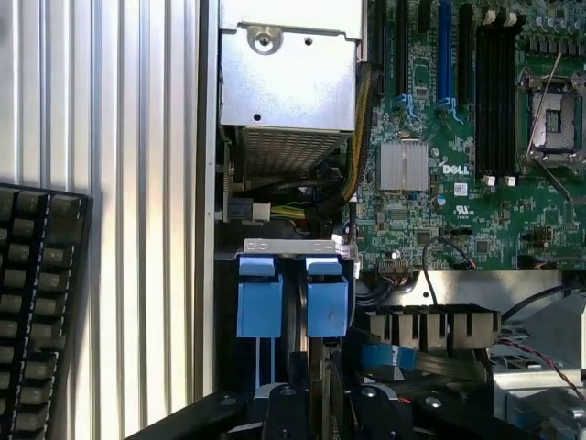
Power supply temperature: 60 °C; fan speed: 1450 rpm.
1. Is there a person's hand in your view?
No, there isn't.
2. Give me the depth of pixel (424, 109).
Approximately 12.7 inches.
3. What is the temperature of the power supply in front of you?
60 °C
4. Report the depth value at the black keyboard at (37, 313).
Approximately 10.5 inches.
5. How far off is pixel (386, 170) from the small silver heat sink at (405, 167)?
Approximately 0.7 inches.
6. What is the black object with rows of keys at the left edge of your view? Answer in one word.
Keyboard
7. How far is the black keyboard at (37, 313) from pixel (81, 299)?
Approximately 1.5 inches.
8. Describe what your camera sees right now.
An open computer case with a green circuit board, a metal power supply and blue plastic parts sits beside a ridged metal surface, with a black keyboard at the left edge.
